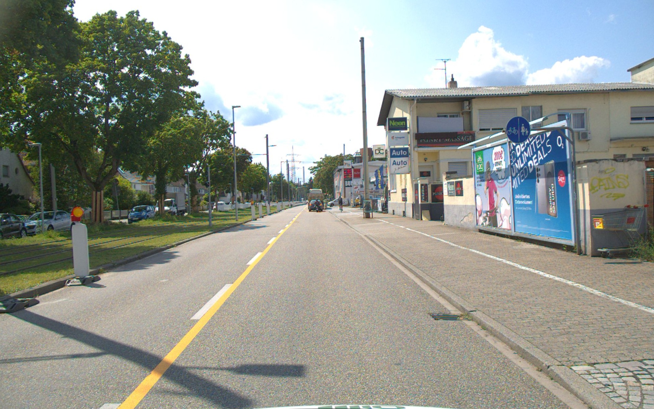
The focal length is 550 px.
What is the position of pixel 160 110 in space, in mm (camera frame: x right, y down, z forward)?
(-11345, -5668, 36287)

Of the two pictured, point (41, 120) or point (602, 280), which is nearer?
point (602, 280)

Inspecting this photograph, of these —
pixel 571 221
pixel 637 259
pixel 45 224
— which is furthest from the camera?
pixel 45 224

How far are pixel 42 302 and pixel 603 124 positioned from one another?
115ft

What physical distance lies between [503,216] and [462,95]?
17557 mm

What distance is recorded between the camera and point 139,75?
36479mm

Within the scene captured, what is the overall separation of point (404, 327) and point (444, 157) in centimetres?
2847

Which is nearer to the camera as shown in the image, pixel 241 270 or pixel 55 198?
pixel 241 270

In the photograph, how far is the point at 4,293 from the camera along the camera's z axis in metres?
9.60

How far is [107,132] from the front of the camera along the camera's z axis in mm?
39609

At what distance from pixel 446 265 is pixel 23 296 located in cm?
835

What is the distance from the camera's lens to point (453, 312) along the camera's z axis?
794 centimetres

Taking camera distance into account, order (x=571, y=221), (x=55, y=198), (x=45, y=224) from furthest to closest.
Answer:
(x=55, y=198)
(x=45, y=224)
(x=571, y=221)

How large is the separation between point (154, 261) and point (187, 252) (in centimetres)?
243

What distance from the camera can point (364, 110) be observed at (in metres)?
39.2

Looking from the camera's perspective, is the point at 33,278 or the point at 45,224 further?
the point at 45,224

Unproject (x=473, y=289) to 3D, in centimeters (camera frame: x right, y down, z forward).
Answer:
(232, 139, 906)

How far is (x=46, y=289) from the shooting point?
1048cm

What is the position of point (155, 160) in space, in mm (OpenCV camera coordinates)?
(-16683, -3679, 51772)

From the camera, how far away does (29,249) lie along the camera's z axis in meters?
21.7

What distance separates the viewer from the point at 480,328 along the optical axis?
677 cm

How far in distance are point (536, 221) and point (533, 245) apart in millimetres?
710

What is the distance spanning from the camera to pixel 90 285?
1113 cm
